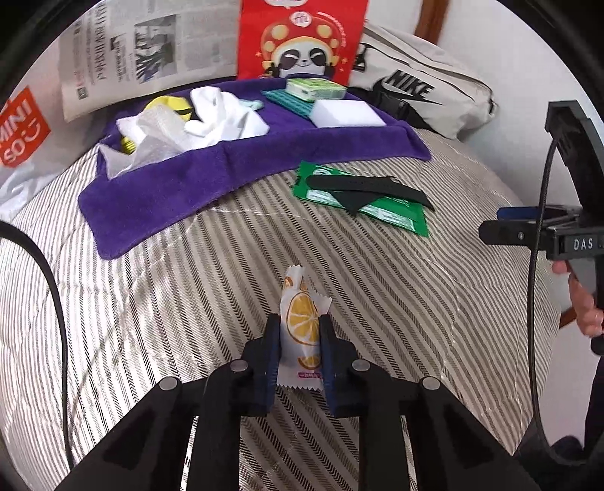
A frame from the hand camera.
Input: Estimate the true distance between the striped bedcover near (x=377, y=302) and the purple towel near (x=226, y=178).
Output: about 5.4 inches
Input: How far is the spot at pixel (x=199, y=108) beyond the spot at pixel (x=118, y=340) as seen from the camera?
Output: about 3.5 inches
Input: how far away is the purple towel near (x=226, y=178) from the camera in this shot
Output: about 6.1 inches
